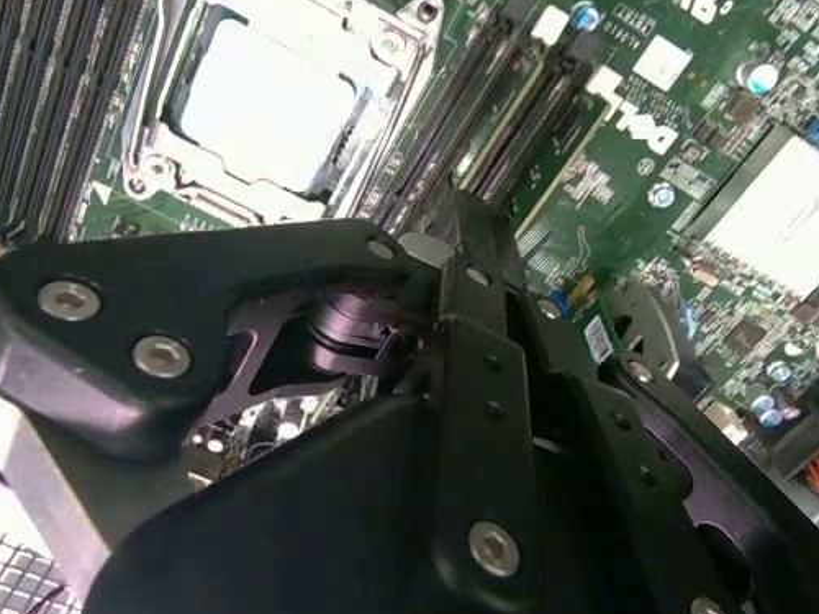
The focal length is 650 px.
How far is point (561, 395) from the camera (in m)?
0.106
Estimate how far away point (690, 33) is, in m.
0.185
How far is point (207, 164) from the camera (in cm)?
20.1
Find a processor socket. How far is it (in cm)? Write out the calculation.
Position in the image: (279, 89)
Edge pixels: (157, 21), (394, 142)
Size in the image = √((394 − 157)² + (142 − 21)²) = 266 px
Real size ≈ 7.6 cm
Distance = focal length × real size ÷ size in the image = 650 × 7.6 ÷ 266 = 18.6 cm
